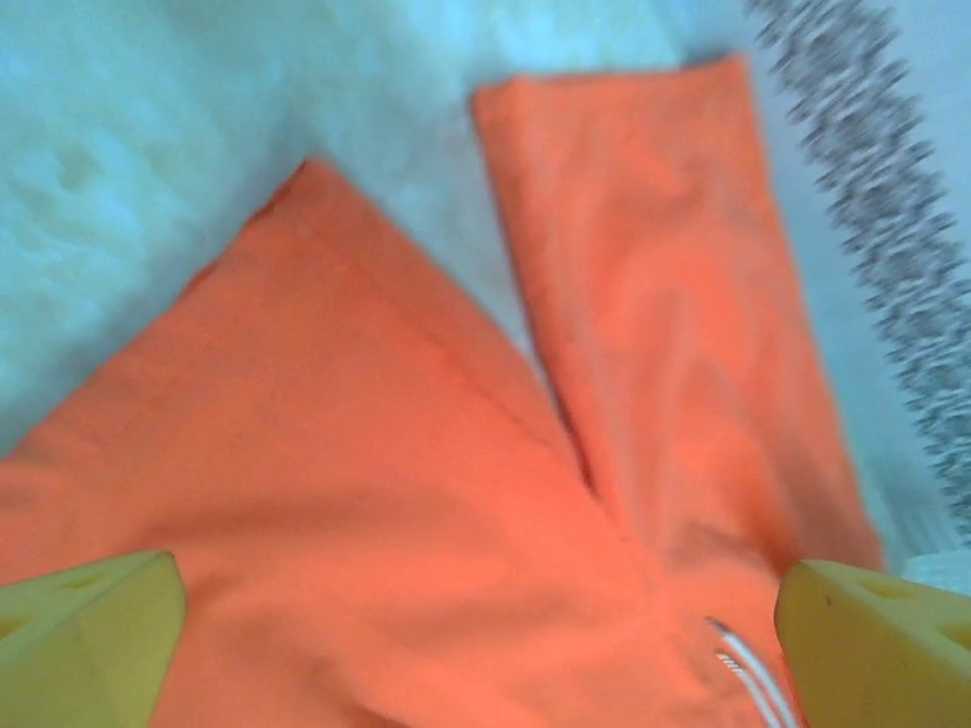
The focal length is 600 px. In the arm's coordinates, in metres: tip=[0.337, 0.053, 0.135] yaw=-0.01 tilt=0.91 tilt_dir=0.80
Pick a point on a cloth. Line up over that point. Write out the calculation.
Cloth: pixel (410, 546)
Where the gripper would land: (212, 522)
Gap right in the image ≈ 0.075 m
Gap up in the image ≈ -0.013 m
Image right, in the arm's axes = (cos(yaw), sin(yaw)) = (cos(-0.01), sin(-0.01)) = (1.000, -0.010)
Image up, in the arm's axes = (-sin(yaw), cos(yaw)) = (0.010, 1.000)
Move = gap right · image right + gap up · image up = 0.075 · (1.000, -0.010) + (-0.013) · (0.010, 1.000) = (0.075, -0.014) m
New position = tip + move = (0.337, 0.053) + (0.075, -0.014) = (0.412, 0.039) m
Length of the move = √(0.075² + (-0.014)²) = 0.076 m
Lined up to begin with (within 0.02 m)? 0.076 ≥ 0.02, so no
